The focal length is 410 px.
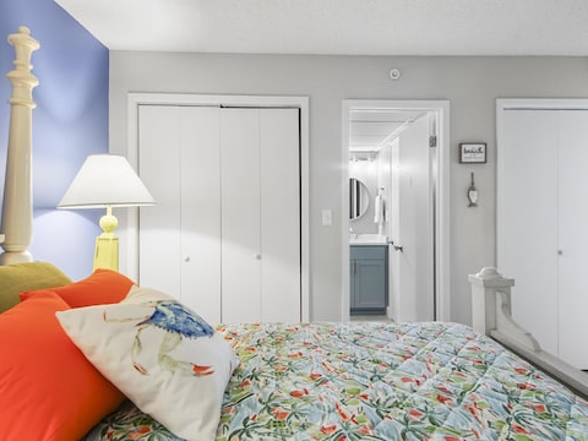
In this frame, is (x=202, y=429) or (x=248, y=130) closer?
(x=202, y=429)

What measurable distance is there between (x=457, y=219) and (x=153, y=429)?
2.79 metres

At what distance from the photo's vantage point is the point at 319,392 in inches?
43.1

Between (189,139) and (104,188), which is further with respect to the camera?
(189,139)

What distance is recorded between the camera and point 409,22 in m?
2.60

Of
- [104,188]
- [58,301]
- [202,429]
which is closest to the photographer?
[202,429]

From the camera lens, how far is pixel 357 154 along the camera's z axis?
213 inches

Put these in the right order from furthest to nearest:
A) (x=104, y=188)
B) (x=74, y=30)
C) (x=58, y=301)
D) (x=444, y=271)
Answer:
(x=444, y=271), (x=74, y=30), (x=104, y=188), (x=58, y=301)

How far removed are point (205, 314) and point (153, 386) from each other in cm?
234

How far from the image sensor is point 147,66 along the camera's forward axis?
10.3 feet

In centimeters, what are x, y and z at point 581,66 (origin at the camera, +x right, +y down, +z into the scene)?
(225, -121, 312)

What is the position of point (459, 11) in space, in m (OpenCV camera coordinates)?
(1.01, -1.26, 2.44)

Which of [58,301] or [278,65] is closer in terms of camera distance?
[58,301]

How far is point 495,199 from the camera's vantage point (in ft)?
10.3

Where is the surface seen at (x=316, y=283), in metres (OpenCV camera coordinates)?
(0.18, 0.49, 3.17)

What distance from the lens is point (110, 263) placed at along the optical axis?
2.36 meters

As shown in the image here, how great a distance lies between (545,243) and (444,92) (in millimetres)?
1451

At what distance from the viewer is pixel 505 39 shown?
2.84 metres

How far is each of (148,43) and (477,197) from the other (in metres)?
2.71

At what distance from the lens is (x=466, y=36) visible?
2.78 metres

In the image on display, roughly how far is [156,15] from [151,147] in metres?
0.97

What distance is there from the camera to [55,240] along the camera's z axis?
8.19 feet

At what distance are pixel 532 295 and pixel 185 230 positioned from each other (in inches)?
110
